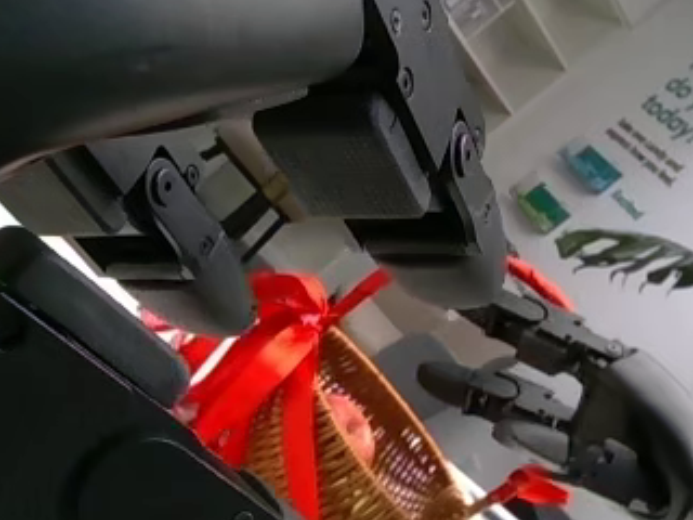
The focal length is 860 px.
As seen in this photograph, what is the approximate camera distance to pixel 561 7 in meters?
4.324

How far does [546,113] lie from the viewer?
13.596 feet

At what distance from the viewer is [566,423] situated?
464 mm

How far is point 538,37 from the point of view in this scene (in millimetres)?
4304

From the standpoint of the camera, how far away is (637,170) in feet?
11.867

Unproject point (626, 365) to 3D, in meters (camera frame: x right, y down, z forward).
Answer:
(0.148, 0.056, 0.450)

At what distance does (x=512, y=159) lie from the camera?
410.8 cm

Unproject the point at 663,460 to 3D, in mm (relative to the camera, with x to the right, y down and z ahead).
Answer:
(163, 103, 435)

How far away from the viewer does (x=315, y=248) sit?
4347mm

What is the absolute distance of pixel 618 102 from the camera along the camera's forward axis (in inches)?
154.03

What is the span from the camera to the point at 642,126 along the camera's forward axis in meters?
3.745
